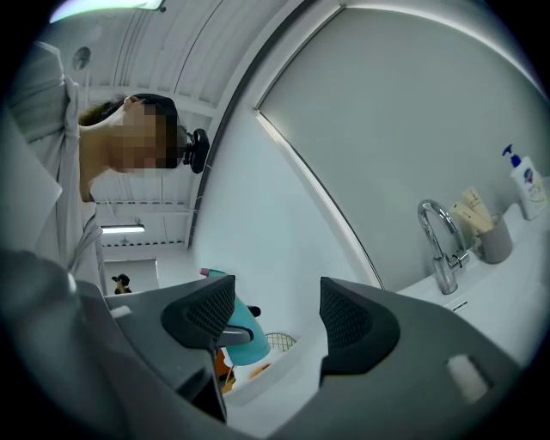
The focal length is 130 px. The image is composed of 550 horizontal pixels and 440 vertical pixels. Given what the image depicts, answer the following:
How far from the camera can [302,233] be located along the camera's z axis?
579 millimetres

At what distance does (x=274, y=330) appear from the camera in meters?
0.700

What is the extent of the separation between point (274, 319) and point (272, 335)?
0.107 metres

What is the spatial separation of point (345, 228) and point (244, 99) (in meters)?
1.478

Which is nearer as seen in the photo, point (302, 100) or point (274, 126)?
point (302, 100)

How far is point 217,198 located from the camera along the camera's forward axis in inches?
57.83

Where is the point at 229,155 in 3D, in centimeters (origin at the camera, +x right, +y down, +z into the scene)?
(-48.4, -63.3, 124.0)

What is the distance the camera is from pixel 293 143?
0.826 metres

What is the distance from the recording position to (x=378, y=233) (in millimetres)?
470

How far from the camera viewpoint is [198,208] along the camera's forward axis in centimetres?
238.8

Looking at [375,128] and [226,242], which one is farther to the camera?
[226,242]

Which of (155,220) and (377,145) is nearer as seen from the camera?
(377,145)

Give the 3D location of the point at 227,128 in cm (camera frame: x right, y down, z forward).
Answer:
(-57.0, -104.6, 131.6)

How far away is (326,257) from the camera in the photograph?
484 mm

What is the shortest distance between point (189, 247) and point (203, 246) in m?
2.112

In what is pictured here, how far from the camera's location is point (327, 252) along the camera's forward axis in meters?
0.483

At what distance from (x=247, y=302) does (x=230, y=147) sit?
1.482 metres

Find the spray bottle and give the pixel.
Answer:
[255,351]
